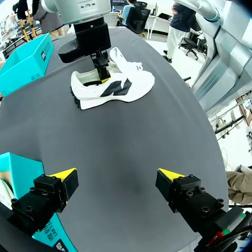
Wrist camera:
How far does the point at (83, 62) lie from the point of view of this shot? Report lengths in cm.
44.3cm.
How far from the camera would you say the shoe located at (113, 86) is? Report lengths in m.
0.303m.
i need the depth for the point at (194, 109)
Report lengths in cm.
40.9cm.
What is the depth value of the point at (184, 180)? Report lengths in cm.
7.3cm.
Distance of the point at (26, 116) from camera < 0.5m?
Yes.
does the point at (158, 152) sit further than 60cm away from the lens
No.
